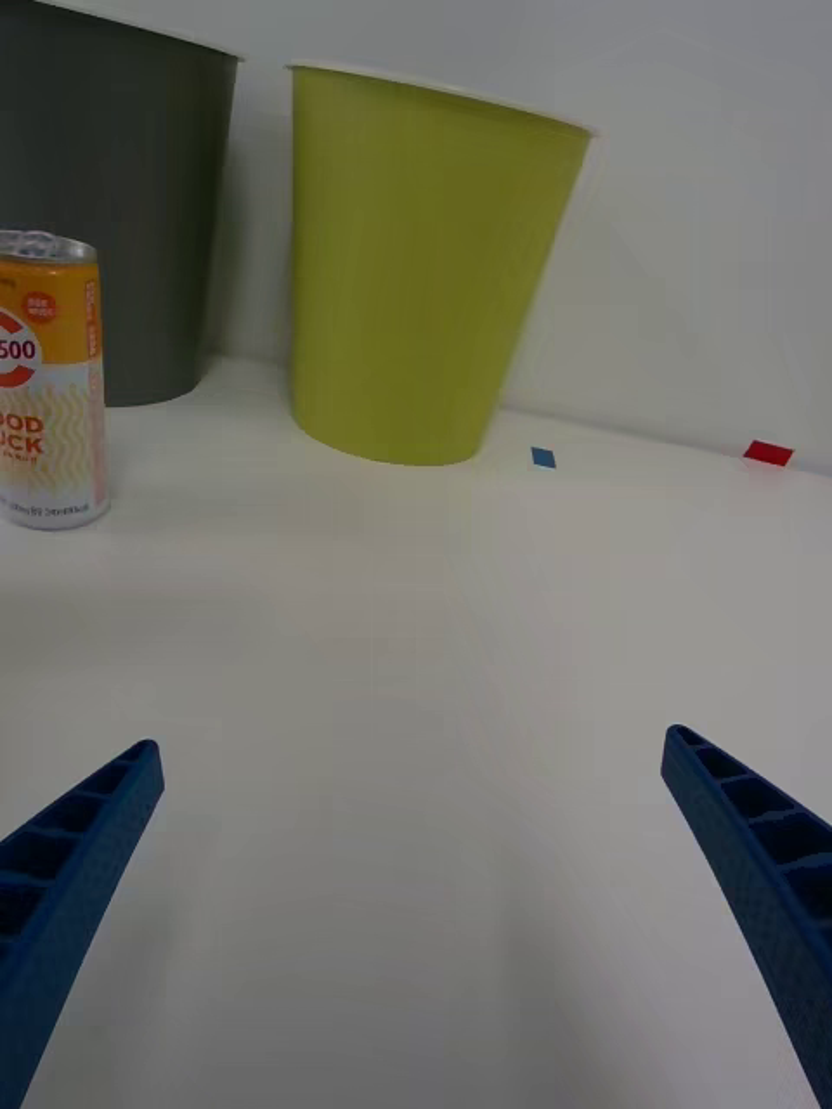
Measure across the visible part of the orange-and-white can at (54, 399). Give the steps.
Actual size ≈ 14.0 cm
Opposite edges: (54, 234), (54, 529)
Size in pixels = 529 − 234 = 295 px
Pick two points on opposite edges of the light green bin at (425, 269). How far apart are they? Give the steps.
Actual size ≈ 22.8 cm
Opposite edges: (362, 456), (443, 91)
Size in pixels = √((443 − 362)² + (456 − 91)²) = 374 px
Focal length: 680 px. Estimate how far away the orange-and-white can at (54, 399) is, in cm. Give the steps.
Distance from the camera = focal length × actual size ÷ size in pixels = 680 × 14.0 ÷ 295 = 32.3 cm
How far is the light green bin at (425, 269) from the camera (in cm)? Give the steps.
Distance from the camera = focal length × actual size ÷ size in pixels = 680 × 22.8 ÷ 374 = 41.5 cm
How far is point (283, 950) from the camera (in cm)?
19.7
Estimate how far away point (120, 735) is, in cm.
24.9
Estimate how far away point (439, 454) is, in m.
0.506
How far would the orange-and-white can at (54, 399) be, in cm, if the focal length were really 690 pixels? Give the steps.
Distance from the camera = focal length × actual size ÷ size in pixels = 690 × 14.0 ÷ 295 = 32.7 cm
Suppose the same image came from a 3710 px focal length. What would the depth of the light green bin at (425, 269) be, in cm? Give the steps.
Distance from the camera = focal length × actual size ÷ size in pixels = 3710 × 22.8 ÷ 374 = 226.2 cm
